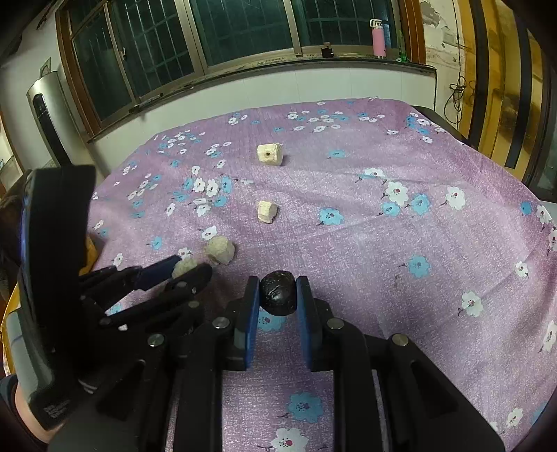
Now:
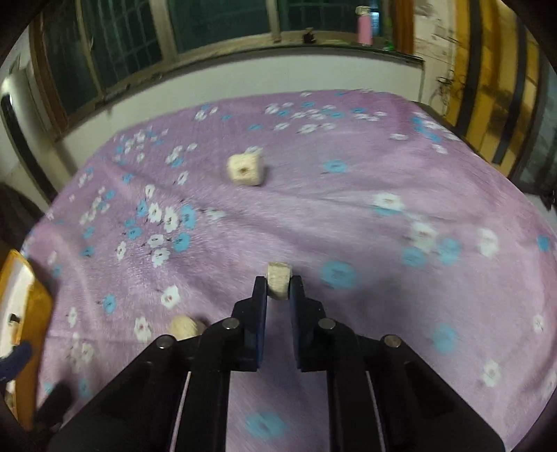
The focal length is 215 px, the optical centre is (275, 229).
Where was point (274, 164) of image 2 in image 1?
[291, 153]
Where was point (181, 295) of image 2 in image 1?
[218, 230]
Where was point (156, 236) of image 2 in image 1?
[200, 199]
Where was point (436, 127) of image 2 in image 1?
[427, 123]
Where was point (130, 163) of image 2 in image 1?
[174, 155]
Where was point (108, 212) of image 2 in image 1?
[157, 188]
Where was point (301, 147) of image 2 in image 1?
[312, 142]
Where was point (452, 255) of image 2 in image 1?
[422, 207]
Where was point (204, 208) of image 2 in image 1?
[238, 178]
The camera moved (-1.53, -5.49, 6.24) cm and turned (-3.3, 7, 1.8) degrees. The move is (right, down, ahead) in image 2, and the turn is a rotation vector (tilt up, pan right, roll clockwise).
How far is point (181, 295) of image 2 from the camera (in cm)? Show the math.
In image 1: (218, 230)
Lens distortion: too large to triangulate
Estimated depth ≈ 13.8 cm
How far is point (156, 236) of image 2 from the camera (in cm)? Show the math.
In image 1: (200, 199)
Lens distortion: too large to triangulate
Estimated depth ≈ 17.6 cm
